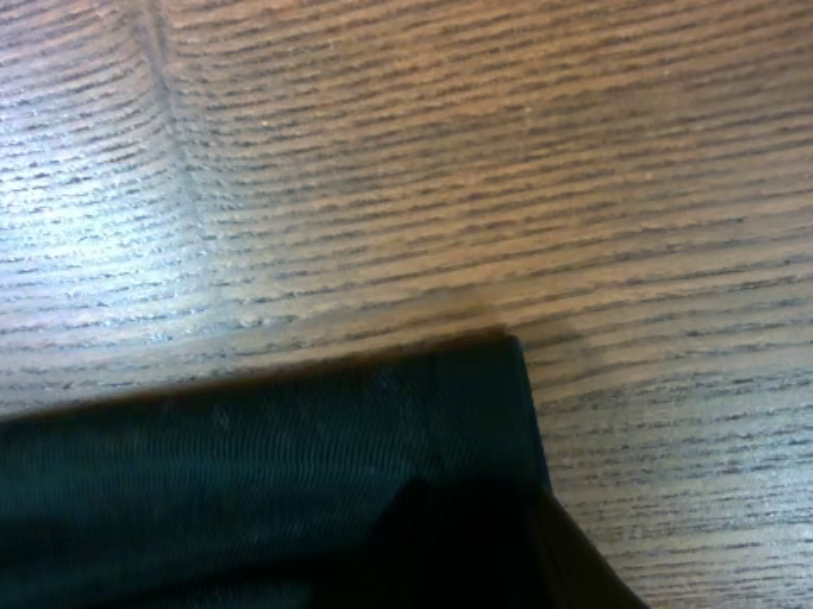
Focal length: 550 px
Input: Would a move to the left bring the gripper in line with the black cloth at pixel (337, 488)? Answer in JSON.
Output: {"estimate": true}
